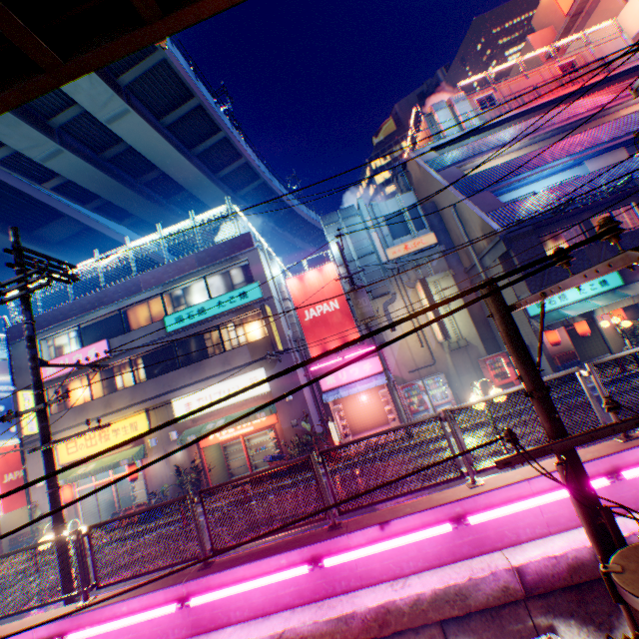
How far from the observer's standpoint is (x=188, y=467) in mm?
16797

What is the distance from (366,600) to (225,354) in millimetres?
13914

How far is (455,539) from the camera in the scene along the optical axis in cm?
503

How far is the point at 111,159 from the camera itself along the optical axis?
24328 millimetres

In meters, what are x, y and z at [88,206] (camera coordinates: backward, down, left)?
(-27.97, -9.92, 20.23)

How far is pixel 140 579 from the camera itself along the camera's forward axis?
948 cm

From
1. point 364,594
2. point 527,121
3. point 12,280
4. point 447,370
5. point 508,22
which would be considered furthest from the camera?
point 508,22

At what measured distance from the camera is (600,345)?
1802 centimetres

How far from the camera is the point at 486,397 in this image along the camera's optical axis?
18.8ft

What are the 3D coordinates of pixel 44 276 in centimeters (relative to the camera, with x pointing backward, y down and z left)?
(-805, -109, 693)

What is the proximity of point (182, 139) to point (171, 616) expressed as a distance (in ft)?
93.3

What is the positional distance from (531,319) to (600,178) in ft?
25.1

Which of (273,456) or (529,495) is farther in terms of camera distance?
(273,456)

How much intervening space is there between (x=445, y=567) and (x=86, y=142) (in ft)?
98.6

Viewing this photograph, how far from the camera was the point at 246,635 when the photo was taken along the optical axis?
15.9 ft

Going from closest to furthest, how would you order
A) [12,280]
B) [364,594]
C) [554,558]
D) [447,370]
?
[554,558], [364,594], [12,280], [447,370]

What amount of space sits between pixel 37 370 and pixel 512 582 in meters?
10.4

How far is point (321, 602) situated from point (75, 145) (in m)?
28.8

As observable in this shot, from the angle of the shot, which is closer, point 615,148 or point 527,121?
point 615,148

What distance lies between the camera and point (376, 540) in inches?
204

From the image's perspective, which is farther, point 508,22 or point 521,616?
point 508,22

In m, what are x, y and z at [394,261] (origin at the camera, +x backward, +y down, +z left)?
(-17.80, -3.25, -4.20)

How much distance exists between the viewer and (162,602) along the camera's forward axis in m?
5.54
